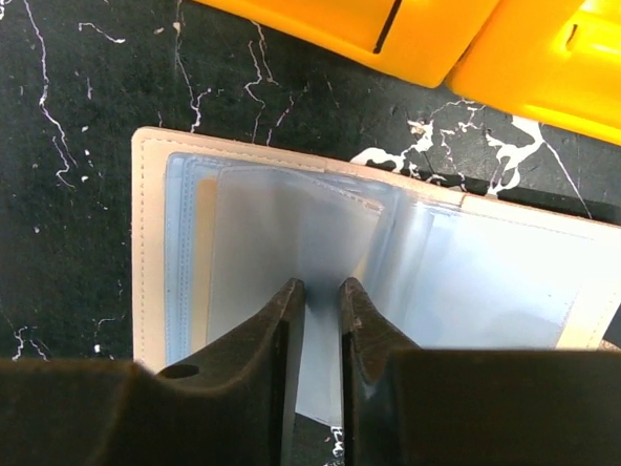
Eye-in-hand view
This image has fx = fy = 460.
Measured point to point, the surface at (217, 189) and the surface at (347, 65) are 0.06 m apart.
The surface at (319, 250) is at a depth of 0.15 m.
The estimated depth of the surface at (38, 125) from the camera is 0.15 m.
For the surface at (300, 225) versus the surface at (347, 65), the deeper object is the surface at (300, 225).
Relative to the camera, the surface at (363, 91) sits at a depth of 0.13 m.
